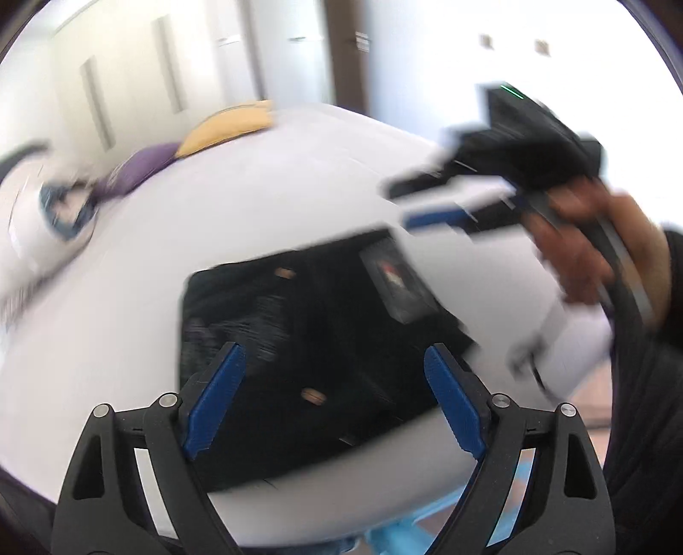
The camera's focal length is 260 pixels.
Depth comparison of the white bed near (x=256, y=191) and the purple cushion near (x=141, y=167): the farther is the purple cushion.
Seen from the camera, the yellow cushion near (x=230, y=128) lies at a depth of 92.2 cm.
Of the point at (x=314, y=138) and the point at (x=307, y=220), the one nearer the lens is the point at (x=307, y=220).
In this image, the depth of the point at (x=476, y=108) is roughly 121.2 cm.
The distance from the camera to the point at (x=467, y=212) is 20.7 cm.
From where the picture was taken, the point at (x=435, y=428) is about 20.7 cm away.
